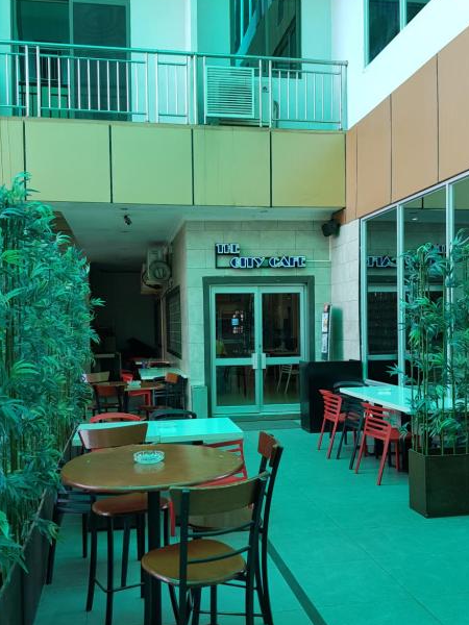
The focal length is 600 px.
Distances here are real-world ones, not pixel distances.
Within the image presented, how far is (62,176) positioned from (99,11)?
364 centimetres

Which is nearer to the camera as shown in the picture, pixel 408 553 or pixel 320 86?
pixel 408 553

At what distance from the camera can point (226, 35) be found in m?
10.0

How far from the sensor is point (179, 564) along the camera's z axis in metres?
2.31

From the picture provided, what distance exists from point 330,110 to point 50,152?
14.2 ft

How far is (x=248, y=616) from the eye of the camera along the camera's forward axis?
7.49ft

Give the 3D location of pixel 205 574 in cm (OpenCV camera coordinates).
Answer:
(-11, 104, 232)

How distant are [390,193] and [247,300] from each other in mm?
2967

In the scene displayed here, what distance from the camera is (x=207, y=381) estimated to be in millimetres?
9357

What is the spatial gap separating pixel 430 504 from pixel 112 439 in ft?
8.47

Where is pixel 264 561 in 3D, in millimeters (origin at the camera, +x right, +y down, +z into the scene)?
(138, 1165, 2741)

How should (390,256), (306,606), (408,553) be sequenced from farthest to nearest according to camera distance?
(390,256) → (408,553) → (306,606)

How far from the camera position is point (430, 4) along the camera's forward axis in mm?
6614

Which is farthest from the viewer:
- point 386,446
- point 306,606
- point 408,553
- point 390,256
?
point 390,256

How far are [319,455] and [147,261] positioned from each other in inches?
291

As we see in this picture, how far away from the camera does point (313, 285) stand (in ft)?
31.6

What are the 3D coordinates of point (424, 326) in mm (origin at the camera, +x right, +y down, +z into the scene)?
(1518, 115, 4788)

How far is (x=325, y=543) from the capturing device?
4.15 meters

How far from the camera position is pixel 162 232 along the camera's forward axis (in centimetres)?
1140

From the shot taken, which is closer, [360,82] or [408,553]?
[408,553]

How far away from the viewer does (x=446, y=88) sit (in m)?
6.24

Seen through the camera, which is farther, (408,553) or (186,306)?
(186,306)

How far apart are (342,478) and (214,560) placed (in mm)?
3807
